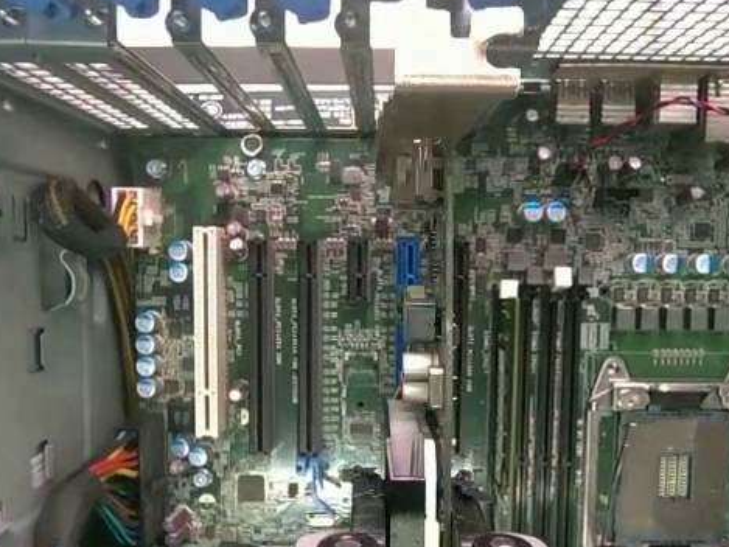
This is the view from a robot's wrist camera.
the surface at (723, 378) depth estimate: 253 millimeters.
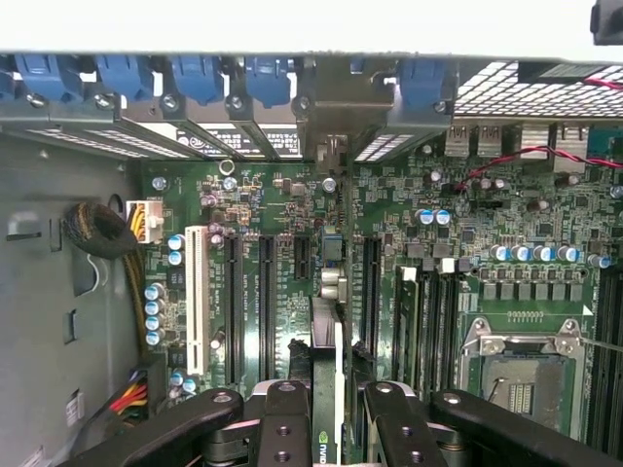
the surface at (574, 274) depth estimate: 228 millimeters.
